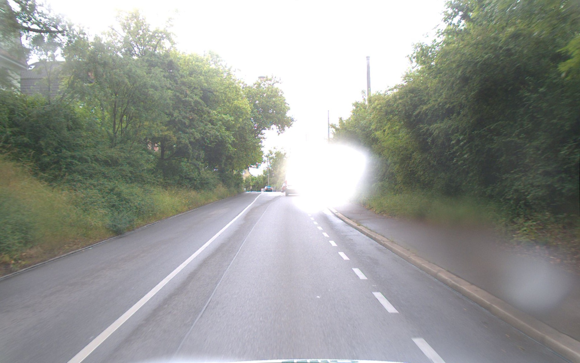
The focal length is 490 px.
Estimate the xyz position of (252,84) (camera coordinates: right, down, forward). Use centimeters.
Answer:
(-611, -1277, 6958)

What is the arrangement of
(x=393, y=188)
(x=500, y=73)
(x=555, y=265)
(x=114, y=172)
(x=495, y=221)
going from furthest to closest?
(x=393, y=188), (x=114, y=172), (x=495, y=221), (x=500, y=73), (x=555, y=265)

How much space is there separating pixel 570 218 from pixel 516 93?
2510mm

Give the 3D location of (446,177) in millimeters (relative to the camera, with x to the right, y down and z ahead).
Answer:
(4524, -38, 14550)

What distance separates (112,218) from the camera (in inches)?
629

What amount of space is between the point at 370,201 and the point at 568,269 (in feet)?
59.8

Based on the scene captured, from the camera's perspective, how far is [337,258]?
32.2ft

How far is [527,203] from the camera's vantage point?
10331 millimetres

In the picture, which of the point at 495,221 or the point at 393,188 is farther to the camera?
the point at 393,188

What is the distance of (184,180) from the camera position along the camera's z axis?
119 feet

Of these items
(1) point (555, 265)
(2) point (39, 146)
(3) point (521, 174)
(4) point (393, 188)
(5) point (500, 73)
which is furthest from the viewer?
(4) point (393, 188)

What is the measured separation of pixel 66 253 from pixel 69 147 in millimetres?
6922

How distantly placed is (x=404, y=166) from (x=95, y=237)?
38.2 feet

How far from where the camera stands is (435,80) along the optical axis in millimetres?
12370

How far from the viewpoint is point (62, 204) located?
1485 centimetres

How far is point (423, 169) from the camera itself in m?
16.6

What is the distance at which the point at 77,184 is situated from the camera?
16.9 m

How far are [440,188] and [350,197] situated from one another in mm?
15804

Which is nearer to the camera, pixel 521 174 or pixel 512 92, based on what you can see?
pixel 512 92

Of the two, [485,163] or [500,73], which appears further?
[485,163]

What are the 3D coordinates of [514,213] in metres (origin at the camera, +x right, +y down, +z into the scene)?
(5.17, 0.78, 11.48)

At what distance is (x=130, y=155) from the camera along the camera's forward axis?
67.4 ft

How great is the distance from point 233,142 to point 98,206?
107 feet
